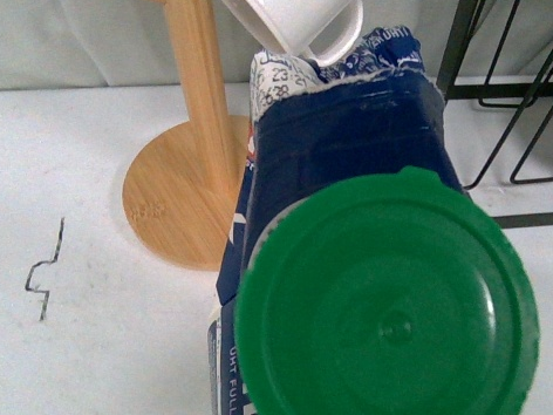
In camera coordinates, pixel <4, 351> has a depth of 9.9 in.
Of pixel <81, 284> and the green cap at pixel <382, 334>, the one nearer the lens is the green cap at pixel <382, 334>.
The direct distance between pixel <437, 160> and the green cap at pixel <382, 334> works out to 1.1 in.
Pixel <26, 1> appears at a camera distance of 12.0 in.
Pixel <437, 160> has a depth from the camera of 2.7 in.
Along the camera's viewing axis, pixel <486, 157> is 13.0 in out.
